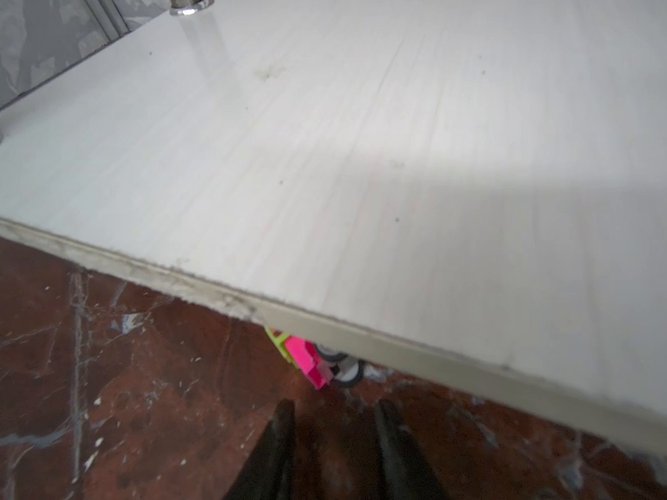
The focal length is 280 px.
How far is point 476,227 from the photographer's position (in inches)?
2.38

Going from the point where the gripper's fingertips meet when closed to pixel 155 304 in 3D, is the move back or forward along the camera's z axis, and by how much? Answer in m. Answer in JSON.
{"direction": "forward", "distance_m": 0.046}

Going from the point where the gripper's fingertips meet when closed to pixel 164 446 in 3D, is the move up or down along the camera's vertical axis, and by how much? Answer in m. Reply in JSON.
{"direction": "down", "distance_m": 0.017}

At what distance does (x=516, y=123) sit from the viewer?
78mm

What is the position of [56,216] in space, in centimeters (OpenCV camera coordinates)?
(-8.2, -0.9, 8.3)

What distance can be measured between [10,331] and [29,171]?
9.7 centimetres

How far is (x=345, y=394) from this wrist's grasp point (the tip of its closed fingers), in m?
0.013

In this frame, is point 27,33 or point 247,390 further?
point 27,33

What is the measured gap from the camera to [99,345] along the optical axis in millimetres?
131

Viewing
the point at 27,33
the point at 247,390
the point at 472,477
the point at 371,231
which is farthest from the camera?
the point at 27,33

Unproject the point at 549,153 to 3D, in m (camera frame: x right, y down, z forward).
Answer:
(0.053, -0.022, 0.070)

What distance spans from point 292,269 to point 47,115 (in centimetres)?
15.0

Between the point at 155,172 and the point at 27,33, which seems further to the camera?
the point at 27,33

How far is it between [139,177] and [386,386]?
0.107 metres

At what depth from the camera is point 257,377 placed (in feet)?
0.373

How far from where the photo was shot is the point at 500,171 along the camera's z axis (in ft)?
0.226

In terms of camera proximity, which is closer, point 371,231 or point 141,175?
point 371,231

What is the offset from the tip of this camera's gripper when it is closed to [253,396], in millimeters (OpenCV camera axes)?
(-29, 3, 16)

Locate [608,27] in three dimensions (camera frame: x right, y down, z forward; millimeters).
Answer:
(97, -73, 101)

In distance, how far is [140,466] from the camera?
0.101m

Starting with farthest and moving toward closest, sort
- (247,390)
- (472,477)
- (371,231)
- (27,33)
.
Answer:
(27,33), (247,390), (472,477), (371,231)

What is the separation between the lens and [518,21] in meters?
0.113

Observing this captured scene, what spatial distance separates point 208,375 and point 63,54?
590 mm

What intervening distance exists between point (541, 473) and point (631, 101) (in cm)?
10.2

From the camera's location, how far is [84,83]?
0.143 m

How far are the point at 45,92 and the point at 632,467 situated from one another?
10.94 inches

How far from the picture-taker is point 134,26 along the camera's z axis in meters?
0.478
